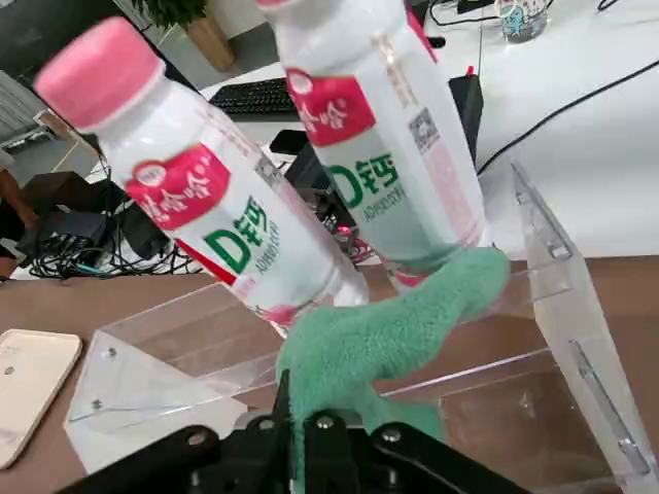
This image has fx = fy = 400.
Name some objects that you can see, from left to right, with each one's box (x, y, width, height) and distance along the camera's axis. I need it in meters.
1. beige plastic tray: [0, 329, 81, 140], 0.725 m
2. white plastic bottle: [35, 17, 333, 310], 0.156 m
3. black keyboard: [210, 78, 90, 43], 0.924 m
4. white plastic bottle: [256, 0, 233, 289], 0.133 m

